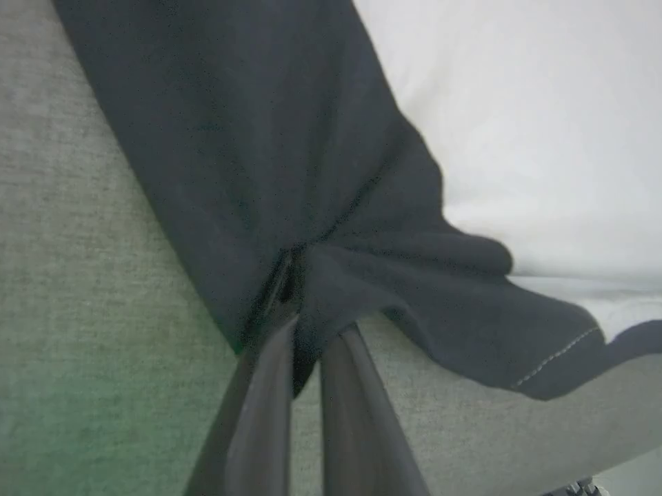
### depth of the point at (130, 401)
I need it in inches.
roughly 3.7 inches

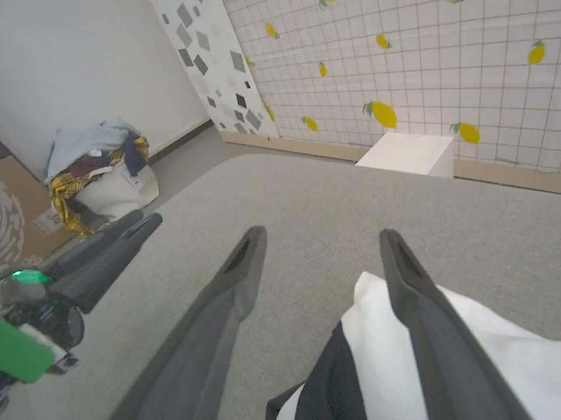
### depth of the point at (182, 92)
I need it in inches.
roughly 82.8 inches

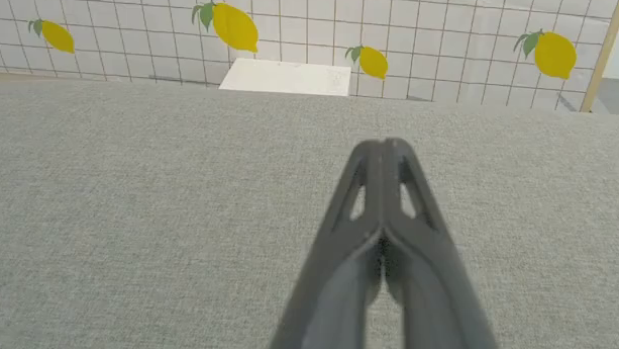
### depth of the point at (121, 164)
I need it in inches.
roughly 13.6 inches

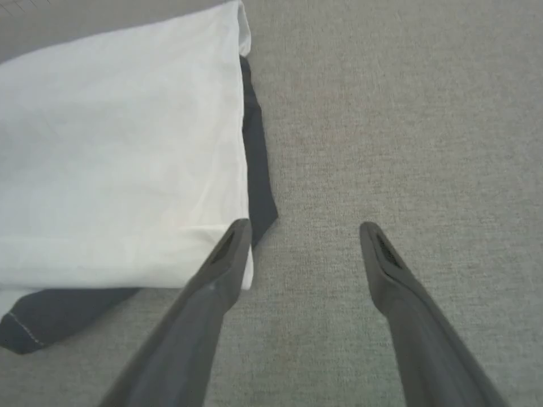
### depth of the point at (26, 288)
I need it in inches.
roughly 6.3 inches

